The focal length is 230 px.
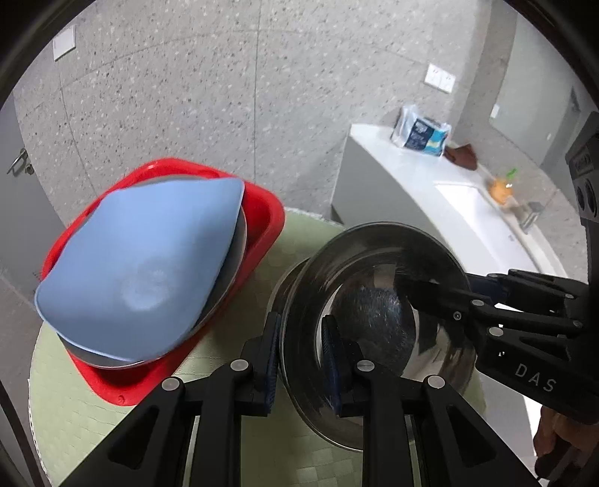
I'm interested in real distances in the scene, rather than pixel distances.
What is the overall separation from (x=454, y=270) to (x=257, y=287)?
0.214 metres

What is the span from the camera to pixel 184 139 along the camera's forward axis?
0.733 m

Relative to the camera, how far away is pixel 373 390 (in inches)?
2.43

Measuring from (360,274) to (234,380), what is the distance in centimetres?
10.8

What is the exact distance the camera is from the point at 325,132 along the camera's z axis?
928mm

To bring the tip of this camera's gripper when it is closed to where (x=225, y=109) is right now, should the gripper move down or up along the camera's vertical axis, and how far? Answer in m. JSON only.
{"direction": "up", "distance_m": 0.578}

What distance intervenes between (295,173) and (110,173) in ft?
2.776

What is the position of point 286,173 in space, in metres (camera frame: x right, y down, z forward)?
(-0.060, -0.388, 1.038)

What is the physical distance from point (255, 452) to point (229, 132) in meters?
0.944

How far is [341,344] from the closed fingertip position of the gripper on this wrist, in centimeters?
4.3

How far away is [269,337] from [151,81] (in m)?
0.894

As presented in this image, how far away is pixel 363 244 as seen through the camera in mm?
140

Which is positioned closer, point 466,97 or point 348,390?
point 348,390

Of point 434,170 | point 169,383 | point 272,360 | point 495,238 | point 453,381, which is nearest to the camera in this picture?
point 169,383

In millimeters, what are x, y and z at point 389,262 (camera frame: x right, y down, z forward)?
(62, 3, 152)

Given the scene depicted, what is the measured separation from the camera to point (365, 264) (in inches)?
5.87

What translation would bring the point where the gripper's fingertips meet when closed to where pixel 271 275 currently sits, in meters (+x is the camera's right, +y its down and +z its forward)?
(-0.035, -0.012, 0.160)

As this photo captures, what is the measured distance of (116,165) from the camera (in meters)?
0.672

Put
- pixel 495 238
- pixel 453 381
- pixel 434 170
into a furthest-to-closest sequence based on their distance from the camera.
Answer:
pixel 434 170 → pixel 495 238 → pixel 453 381

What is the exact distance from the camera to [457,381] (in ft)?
0.366

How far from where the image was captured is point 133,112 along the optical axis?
55.3 cm

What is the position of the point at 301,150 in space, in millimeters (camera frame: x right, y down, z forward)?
(9, -474, 965)

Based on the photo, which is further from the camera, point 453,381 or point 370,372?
point 453,381

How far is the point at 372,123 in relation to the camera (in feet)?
3.119

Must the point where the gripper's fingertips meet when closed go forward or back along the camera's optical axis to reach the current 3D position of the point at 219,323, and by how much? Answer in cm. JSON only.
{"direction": "forward", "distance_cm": 11.5}

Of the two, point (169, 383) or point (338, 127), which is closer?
point (169, 383)

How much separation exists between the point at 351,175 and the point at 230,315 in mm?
970
